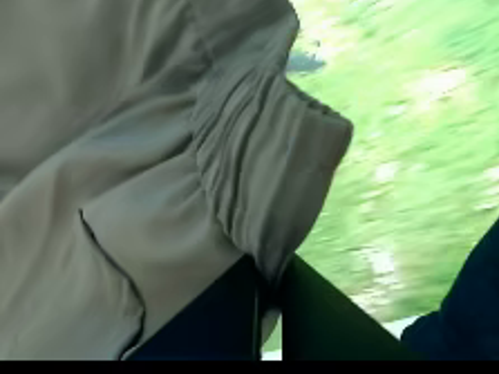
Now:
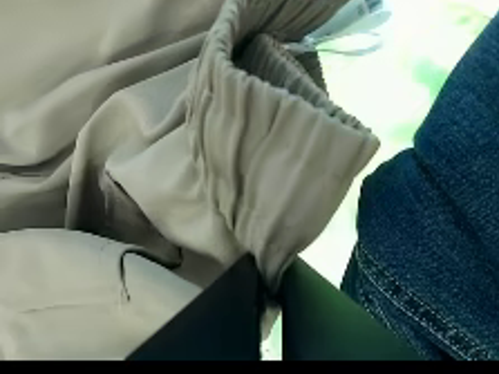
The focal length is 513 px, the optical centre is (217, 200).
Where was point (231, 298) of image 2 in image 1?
on the gripper
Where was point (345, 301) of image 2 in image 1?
on the gripper
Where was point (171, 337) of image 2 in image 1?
on the gripper
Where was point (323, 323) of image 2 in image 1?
on the gripper
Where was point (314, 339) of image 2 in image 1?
on the gripper
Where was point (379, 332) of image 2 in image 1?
on the gripper
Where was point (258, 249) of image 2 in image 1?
moved
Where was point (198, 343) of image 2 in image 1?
on the gripper
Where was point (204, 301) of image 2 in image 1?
on the gripper
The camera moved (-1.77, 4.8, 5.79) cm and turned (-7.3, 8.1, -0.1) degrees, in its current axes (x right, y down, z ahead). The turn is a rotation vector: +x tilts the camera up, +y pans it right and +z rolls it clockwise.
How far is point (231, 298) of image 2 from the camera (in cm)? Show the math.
Match in image 1: it moves with the camera, so can't triangulate
Depth ≈ 12.5 cm
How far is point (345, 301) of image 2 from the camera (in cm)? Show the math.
Match in image 1: it moves with the camera, so can't triangulate
Depth ≈ 12.5 cm
